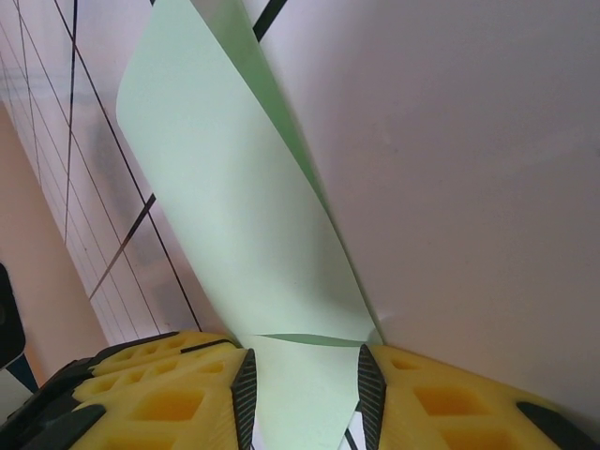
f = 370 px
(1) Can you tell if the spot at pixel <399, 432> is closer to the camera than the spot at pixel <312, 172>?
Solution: yes
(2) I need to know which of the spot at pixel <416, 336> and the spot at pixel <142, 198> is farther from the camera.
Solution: spot at pixel <142, 198>
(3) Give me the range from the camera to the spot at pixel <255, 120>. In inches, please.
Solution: 3.9
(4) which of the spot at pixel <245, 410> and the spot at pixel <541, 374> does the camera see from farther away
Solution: spot at pixel <245, 410>
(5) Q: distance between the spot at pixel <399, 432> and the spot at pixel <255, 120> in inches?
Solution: 3.1
